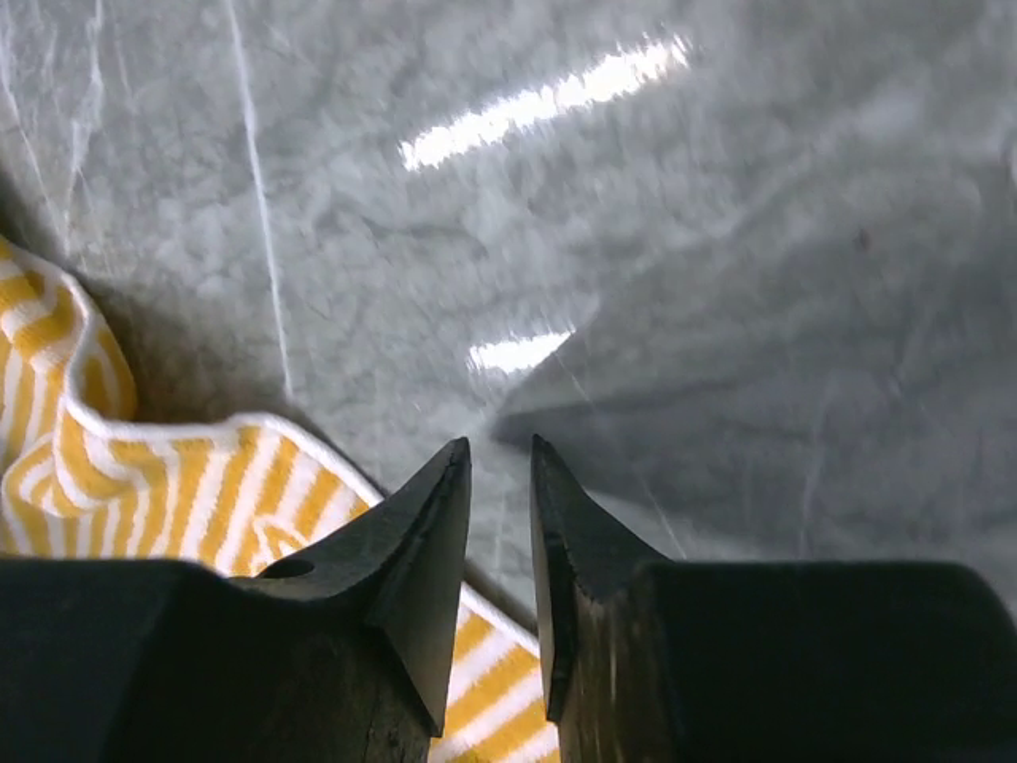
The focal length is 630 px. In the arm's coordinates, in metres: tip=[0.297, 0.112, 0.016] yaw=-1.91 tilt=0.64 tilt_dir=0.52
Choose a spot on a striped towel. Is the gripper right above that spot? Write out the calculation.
Striped towel: at (231, 493)
Going straight down, the gripper lands at: (511, 443)
Gap right in the image ≈ -0.105 m
Gap up in the image ≈ -0.048 m
Image right, in the arm's axes = (cos(yaw), sin(yaw)) = (cos(-1.91), sin(-1.91)) = (-0.333, -0.943)
Image up, in the arm's axes = (-sin(yaw), cos(yaw)) = (0.943, -0.333)
Move = gap right · image right + gap up · image up = -0.105 · (-0.333, -0.943) + (-0.048) · (0.943, -0.333) = (-0.010, 0.115) m
New position = tip + move = (0.297, 0.112) + (-0.010, 0.115) = (0.287, 0.227) m
Distance to move = √((-0.010)² + 0.115²) = 0.115 m
Lined up (within 0.02 m)? 0.115 ≥ 0.02, so no
